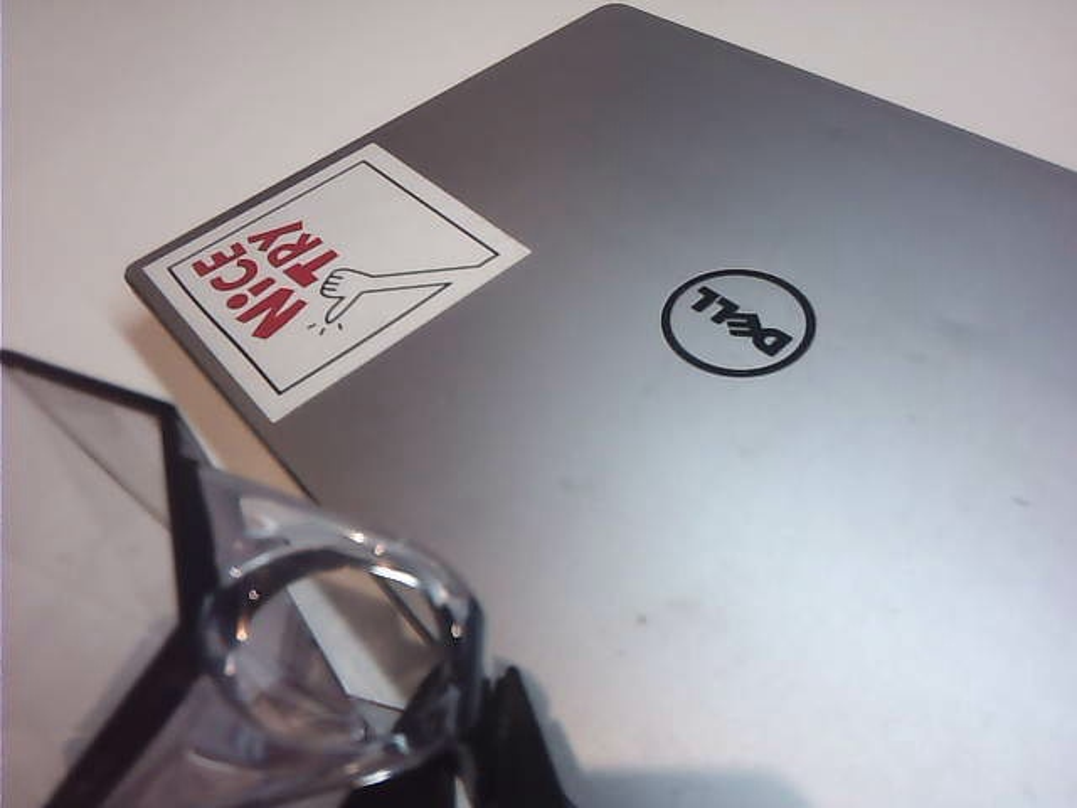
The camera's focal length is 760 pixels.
1. From the gripper camera's point of view, where exactly is the small round logo? Please answer with x, y, z in inches using the axes x right, y down, z forward.
(1.9, -0.9, 8.1)
2. Please state where the laptop is relative to the camera as three numbers (x, y, z) in inches, using axes x right, y down, z forward.
(1.2, -0.8, 8.2)
3. Give three numbers, x, y, z, in inches: the position of the white-and-red sticker relative to the camera, with axes x right, y down, z forward.
(-3.0, -1.3, 9.2)
